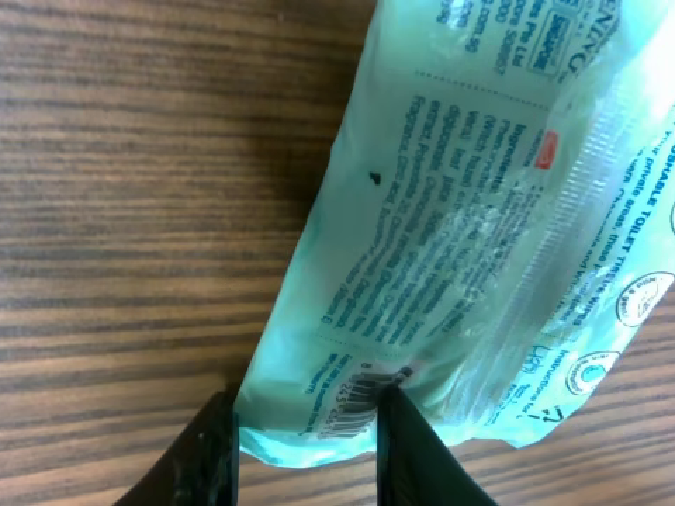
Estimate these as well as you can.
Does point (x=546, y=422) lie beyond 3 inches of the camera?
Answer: yes
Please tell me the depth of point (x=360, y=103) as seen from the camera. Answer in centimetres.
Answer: 7.6 centimetres
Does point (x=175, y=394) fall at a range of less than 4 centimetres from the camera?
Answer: no
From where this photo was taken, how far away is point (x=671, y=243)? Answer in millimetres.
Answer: 90 millimetres
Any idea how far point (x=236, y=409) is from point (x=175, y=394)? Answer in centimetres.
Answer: 1.4 centimetres
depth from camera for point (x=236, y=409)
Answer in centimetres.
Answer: 9.7 centimetres
